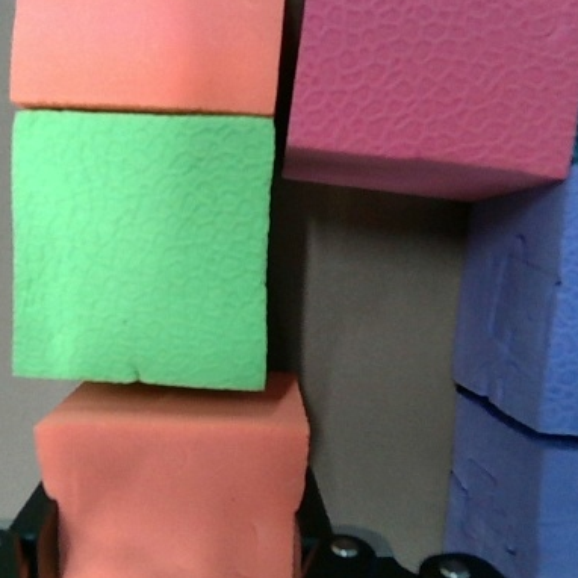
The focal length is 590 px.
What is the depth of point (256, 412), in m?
0.136
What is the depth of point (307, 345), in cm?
18.7
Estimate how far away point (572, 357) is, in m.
0.125
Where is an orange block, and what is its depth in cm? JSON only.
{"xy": [144, 14], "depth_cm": 12.7}
